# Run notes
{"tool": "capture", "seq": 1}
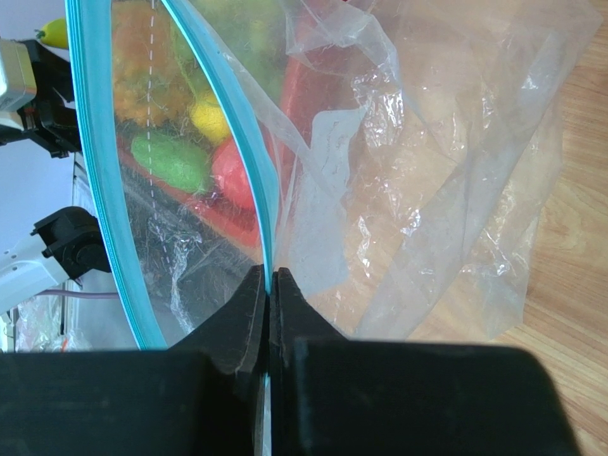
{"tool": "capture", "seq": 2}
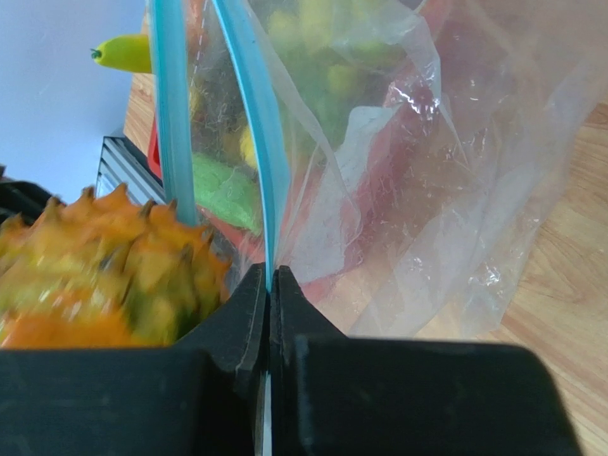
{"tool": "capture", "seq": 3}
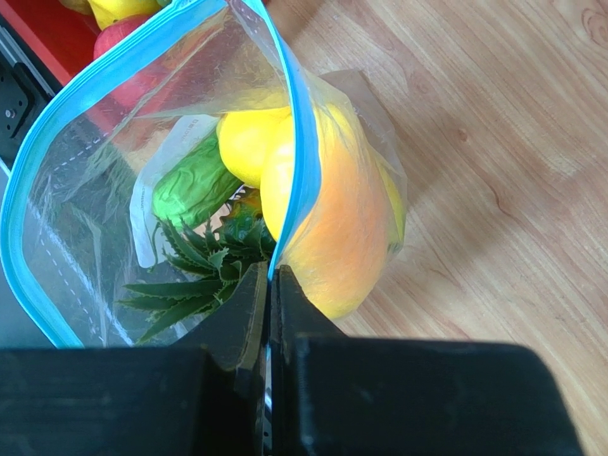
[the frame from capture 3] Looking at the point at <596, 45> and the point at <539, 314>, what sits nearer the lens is the point at <596, 45>.
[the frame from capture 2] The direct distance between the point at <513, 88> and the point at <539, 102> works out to 0.7 inches.
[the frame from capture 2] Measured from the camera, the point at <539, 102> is 10.8 inches away.
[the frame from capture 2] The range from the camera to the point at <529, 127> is 11.1 inches.
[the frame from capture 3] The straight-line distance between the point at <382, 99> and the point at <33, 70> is 16.4 inches.
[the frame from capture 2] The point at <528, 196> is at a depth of 11.3 inches.
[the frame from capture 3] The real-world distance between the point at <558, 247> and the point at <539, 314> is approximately 2.1 inches.
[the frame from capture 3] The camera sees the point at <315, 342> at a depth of 1.4 inches.
